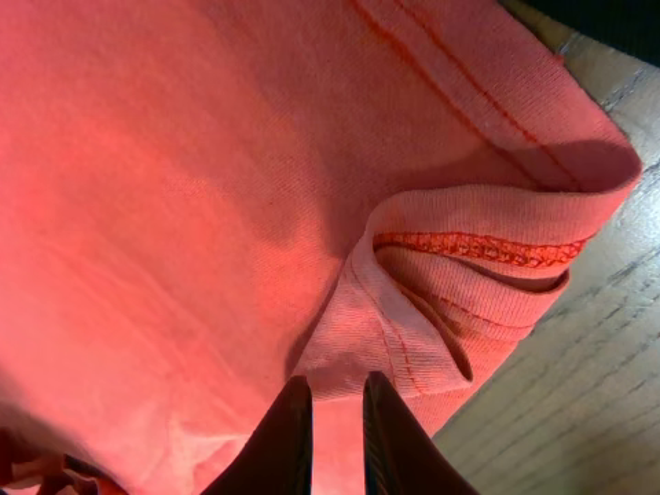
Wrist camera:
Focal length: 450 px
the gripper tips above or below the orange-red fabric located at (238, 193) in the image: below
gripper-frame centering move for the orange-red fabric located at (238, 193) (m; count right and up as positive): -0.029, 0.030
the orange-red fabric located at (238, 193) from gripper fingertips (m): 0.069
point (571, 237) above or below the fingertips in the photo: above
